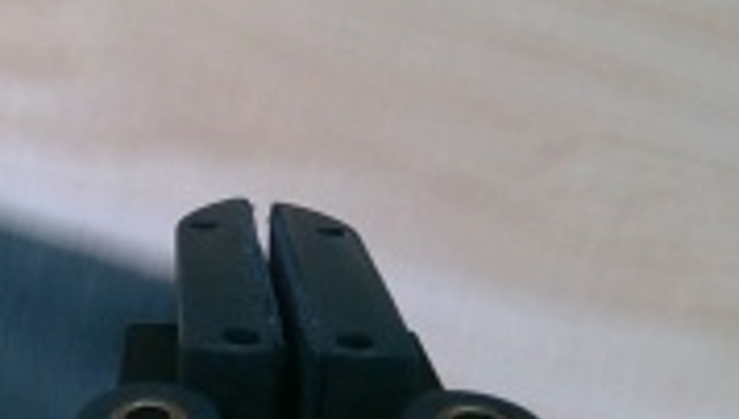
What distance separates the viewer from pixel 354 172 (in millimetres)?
179

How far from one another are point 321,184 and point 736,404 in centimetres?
8.0

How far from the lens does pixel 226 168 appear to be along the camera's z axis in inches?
6.79

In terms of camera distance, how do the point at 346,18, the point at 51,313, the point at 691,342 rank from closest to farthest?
the point at 51,313 → the point at 691,342 → the point at 346,18

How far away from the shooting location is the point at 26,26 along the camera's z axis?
0.183 m

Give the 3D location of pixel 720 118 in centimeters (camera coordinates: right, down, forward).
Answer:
(7.1, -1.9, 20.8)

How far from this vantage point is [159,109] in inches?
6.98

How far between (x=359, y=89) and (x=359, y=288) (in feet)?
0.353

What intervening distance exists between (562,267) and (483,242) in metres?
0.015

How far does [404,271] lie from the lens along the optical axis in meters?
0.167

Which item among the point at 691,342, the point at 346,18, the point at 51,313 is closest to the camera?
the point at 51,313

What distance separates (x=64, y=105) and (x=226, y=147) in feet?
0.110

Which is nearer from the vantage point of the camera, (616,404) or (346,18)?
(616,404)

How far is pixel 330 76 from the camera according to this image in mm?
192

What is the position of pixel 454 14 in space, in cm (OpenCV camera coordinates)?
(1.8, -4.4, 21.2)

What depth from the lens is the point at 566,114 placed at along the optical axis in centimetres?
20.0

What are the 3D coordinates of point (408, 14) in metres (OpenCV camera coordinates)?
(0.008, -0.043, 0.209)

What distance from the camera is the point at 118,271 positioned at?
15.4 centimetres

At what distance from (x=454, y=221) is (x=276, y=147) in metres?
0.037

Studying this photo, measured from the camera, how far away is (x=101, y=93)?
0.177m

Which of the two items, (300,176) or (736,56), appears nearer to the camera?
(300,176)

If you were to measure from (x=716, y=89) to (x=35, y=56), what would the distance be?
145mm
